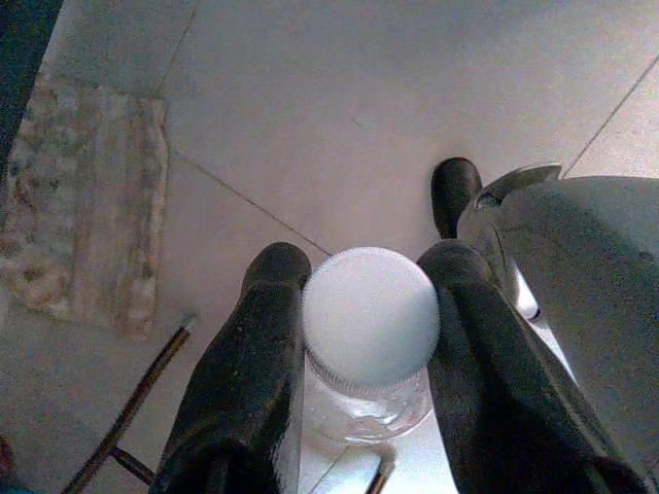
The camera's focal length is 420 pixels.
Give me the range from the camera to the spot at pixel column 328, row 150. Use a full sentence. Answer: Looking through the camera, the spot at pixel column 328, row 150 is about 61.7 centimeters away.
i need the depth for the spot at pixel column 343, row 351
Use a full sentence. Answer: The camera is separated from the spot at pixel column 343, row 351 by 7.8 centimeters.
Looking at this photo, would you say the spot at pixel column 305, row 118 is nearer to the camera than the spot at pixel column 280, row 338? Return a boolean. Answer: False
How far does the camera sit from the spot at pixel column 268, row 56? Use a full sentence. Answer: In this image, the depth of the spot at pixel column 268, row 56 is roughly 60.4 centimeters.
